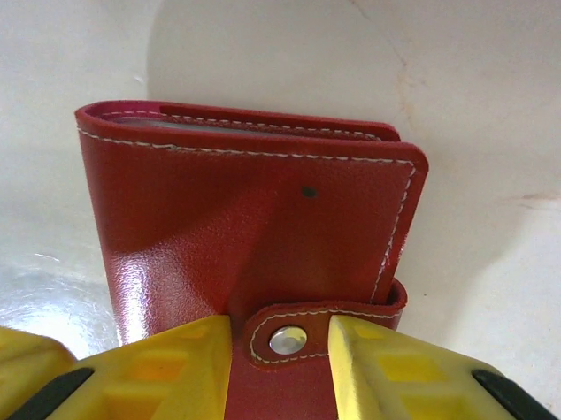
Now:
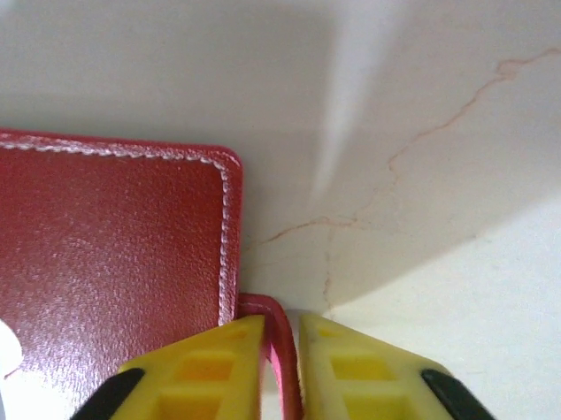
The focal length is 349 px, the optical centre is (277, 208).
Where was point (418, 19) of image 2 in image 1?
out of view
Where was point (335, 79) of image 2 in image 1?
out of view
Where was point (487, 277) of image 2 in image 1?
out of view
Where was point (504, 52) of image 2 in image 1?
out of view
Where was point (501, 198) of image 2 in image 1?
out of view
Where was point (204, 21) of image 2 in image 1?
out of view
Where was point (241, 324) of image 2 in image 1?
on the gripper
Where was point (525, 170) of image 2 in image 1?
out of view
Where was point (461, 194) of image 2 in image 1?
out of view
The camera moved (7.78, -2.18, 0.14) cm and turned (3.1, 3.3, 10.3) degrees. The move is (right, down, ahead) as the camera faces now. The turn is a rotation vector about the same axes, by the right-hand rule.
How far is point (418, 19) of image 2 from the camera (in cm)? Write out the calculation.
Same point in image 1: out of view, so can't triangulate
Depth ≈ 6.5 cm
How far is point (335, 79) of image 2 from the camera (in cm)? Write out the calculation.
Same point in image 1: out of view, so can't triangulate
Depth ≈ 6.9 cm
